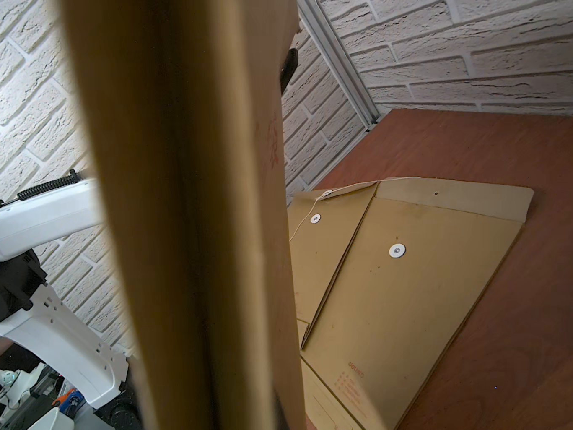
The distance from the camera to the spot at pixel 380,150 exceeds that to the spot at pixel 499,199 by twenty-four centimetres.
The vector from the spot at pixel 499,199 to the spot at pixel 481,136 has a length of fourteen centimetres.
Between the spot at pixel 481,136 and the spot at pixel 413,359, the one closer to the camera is the spot at pixel 413,359.
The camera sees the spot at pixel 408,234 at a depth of forty-seven centimetres.
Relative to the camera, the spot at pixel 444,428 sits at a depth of thirty centimetres.
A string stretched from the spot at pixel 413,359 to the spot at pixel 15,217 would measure fifty centimetres.
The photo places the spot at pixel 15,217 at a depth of thirty centimetres.
